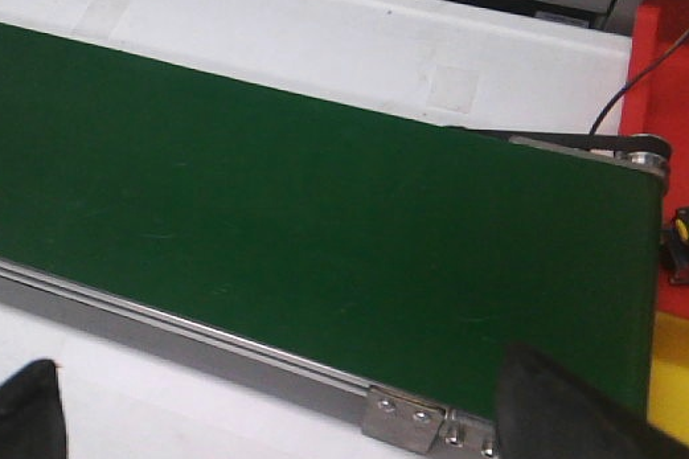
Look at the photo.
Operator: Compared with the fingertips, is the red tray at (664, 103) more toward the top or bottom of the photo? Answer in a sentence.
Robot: The red tray at (664, 103) is closer to the top edge than the fingertips.
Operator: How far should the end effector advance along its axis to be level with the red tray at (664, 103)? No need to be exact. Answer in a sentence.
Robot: The remaining forward travel before the fingers are even with the red tray is 13 in.
